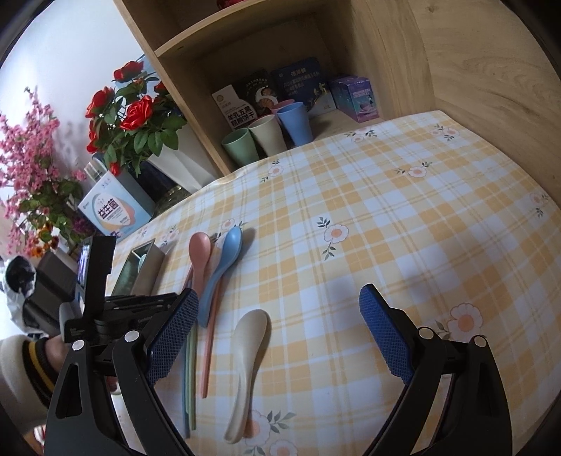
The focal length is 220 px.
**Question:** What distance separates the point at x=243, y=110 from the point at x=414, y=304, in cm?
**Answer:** Approx. 62.0 cm.

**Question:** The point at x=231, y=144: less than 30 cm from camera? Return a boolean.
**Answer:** False

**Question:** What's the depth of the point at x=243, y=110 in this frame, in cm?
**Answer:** Approx. 55.6 cm.

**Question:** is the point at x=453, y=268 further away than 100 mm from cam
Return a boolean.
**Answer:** True

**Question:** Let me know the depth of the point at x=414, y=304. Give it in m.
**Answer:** Approx. 0.159 m.

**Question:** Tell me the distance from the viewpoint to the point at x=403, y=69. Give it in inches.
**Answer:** Approx. 12.0 in.

